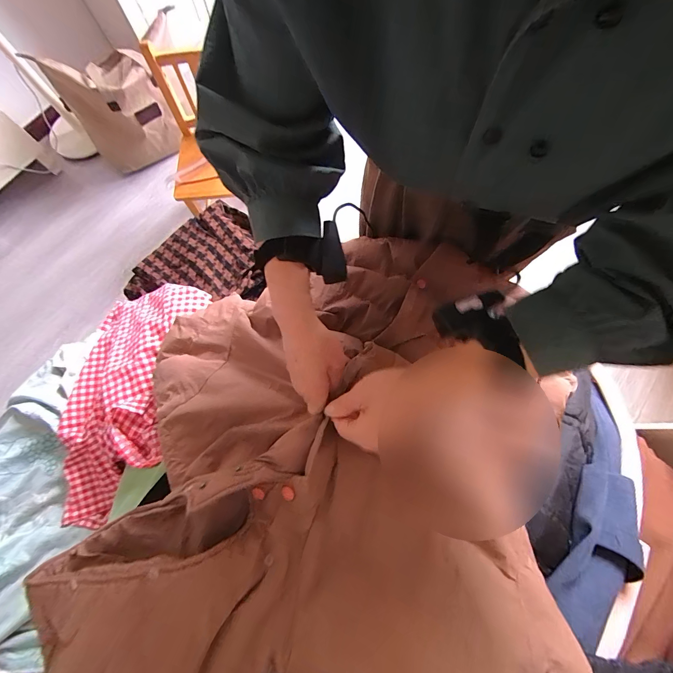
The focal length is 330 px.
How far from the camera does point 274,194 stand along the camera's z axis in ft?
1.117

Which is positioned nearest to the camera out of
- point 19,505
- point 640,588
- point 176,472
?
point 176,472

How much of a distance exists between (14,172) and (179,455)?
1.659 metres

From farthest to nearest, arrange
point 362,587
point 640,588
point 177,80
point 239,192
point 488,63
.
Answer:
point 177,80 → point 640,588 → point 239,192 → point 362,587 → point 488,63

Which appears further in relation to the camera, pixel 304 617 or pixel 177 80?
pixel 177 80

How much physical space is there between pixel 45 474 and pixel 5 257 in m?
1.194

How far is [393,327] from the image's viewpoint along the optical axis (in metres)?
0.491

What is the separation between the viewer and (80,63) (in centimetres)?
125.7

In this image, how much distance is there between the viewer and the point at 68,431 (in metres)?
0.685

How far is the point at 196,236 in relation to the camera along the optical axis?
850 mm

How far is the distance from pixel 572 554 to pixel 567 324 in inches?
16.02

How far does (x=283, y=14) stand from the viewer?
21.0cm

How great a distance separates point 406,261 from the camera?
0.578 m

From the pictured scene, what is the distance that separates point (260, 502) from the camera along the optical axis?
1.279 ft

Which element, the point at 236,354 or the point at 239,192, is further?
the point at 236,354

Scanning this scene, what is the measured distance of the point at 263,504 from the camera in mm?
387

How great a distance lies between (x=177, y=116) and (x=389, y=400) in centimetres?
124.0

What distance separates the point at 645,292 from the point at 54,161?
207.3cm

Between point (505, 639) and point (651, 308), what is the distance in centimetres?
30.6

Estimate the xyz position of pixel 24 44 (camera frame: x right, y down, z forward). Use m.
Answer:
(-1.069, -0.998, 1.100)

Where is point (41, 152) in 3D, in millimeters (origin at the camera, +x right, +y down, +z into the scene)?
(-1288, -801, 1405)

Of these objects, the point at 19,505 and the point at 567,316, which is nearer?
the point at 567,316

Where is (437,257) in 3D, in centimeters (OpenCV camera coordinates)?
(17.1, -13.4, 55.5)
